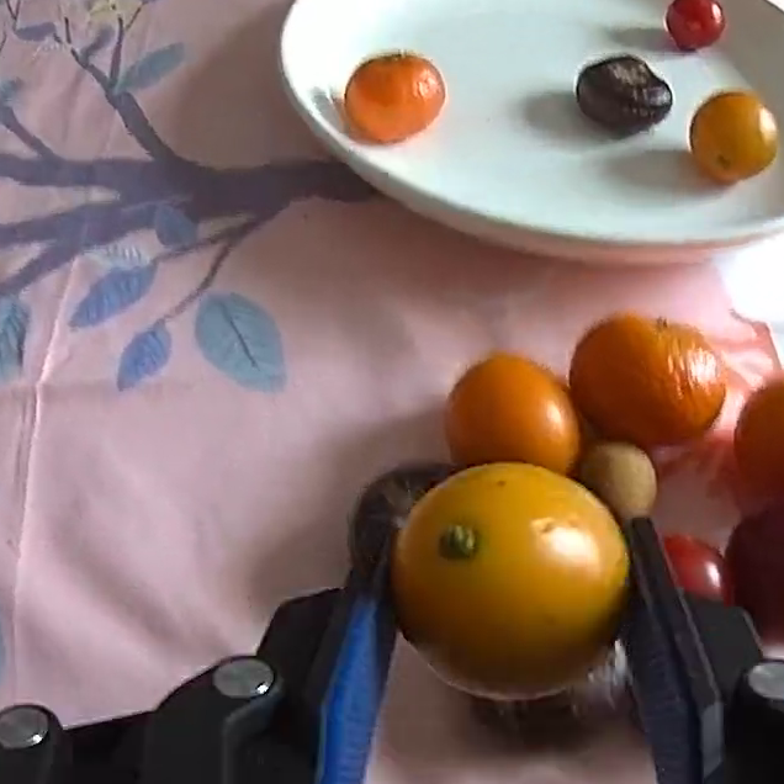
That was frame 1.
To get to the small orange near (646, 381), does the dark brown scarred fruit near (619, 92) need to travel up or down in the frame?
down

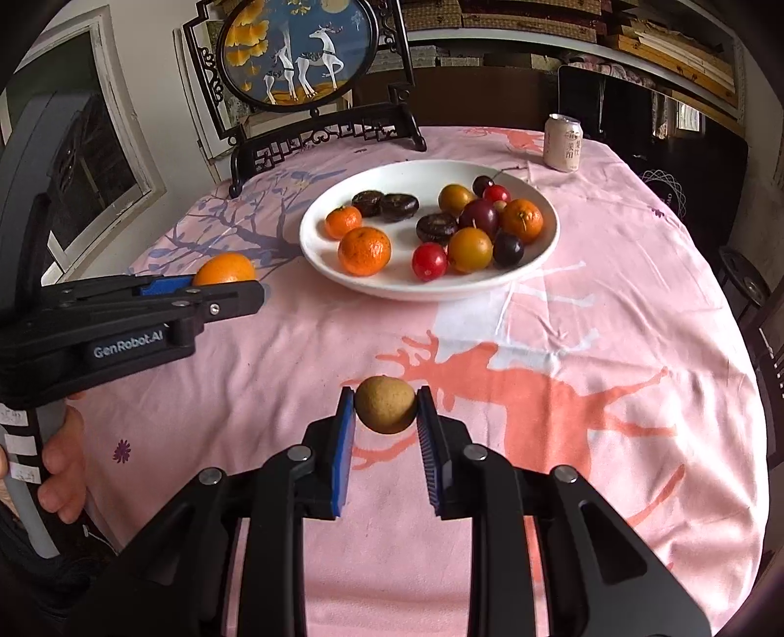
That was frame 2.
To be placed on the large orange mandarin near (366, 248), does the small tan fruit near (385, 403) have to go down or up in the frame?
up

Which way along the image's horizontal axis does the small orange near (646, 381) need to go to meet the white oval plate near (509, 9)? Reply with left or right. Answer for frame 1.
left

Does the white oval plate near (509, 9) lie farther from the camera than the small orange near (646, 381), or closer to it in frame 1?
farther

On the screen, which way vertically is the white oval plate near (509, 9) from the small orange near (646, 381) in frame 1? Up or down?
up

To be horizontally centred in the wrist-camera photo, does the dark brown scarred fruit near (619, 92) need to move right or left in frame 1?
left

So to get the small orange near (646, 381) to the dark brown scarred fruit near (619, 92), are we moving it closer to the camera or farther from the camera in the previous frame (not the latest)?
farther

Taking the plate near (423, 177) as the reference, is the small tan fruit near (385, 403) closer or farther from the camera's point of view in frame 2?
closer

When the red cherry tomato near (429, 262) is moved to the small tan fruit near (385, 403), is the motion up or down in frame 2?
down

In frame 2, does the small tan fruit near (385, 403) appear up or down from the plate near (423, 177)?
down

